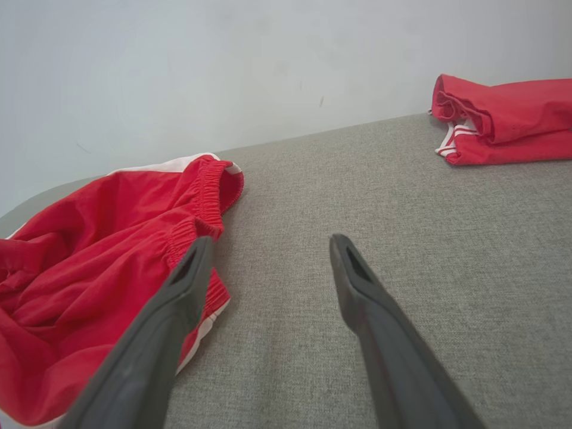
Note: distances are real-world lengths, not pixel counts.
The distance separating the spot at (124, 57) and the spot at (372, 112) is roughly 47 cm.
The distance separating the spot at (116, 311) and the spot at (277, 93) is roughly 46 cm.
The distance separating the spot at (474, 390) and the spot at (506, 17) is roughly 52 cm.
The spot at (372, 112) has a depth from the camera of 52 cm.
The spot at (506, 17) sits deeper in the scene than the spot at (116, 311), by 23 cm.
